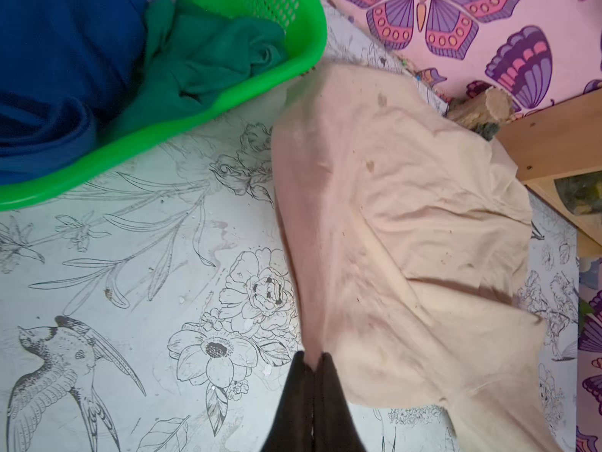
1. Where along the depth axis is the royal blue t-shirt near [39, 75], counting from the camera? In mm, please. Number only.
189
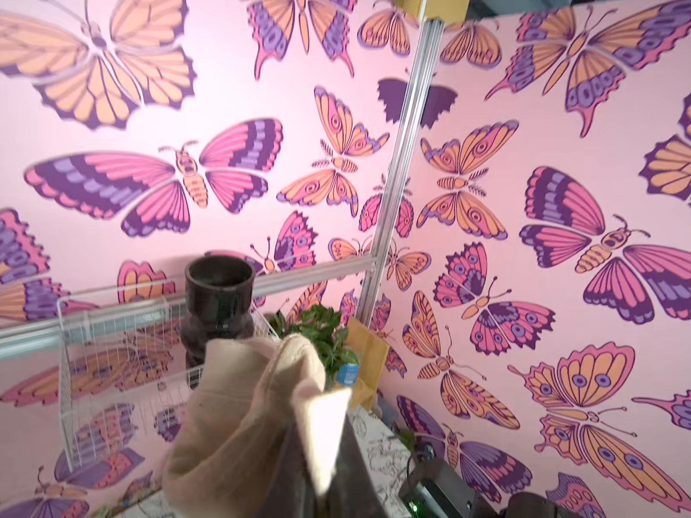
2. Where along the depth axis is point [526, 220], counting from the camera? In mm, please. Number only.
596
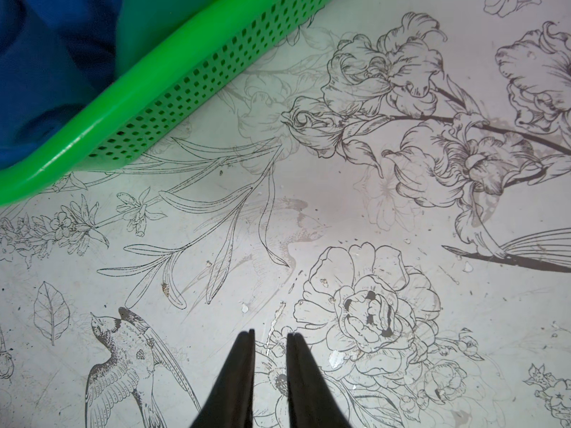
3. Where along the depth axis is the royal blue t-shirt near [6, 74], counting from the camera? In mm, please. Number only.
70
